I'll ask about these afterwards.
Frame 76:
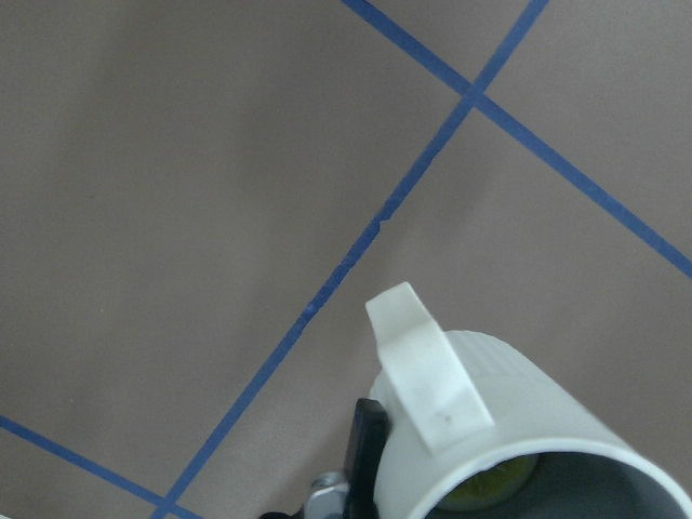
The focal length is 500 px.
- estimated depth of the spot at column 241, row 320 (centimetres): 36.4
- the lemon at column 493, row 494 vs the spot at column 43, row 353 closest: lemon at column 493, row 494
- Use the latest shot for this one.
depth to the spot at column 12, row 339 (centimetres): 36.1
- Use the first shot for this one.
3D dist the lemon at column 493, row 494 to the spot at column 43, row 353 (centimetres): 32.2
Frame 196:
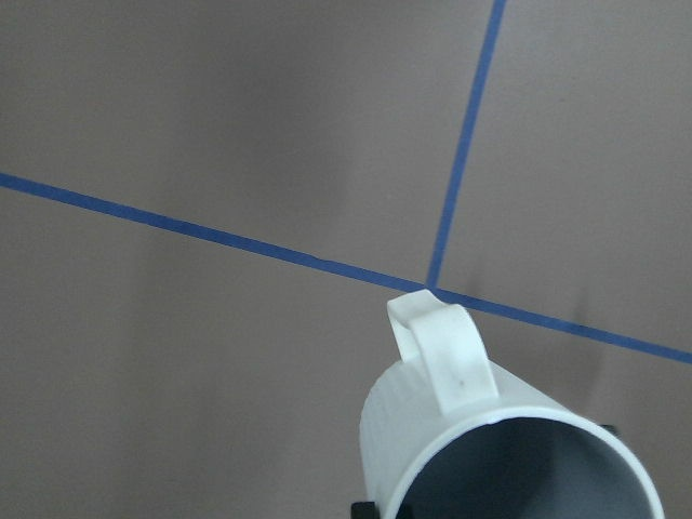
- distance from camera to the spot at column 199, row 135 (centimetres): 39.0
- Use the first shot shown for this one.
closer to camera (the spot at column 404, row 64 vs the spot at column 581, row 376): spot at column 404, row 64
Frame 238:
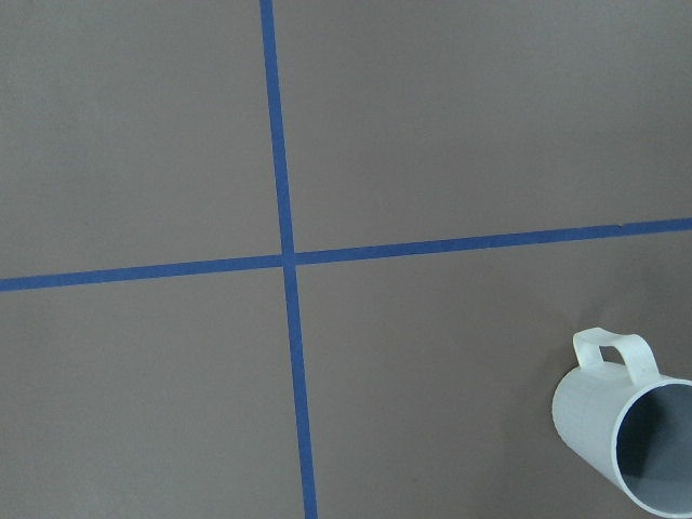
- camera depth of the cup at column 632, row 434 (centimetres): 38.7
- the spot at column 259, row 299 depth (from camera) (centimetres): 39.9
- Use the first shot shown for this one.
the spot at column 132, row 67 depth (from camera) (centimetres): 31.3
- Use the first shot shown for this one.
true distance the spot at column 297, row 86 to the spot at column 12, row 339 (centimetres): 27.1
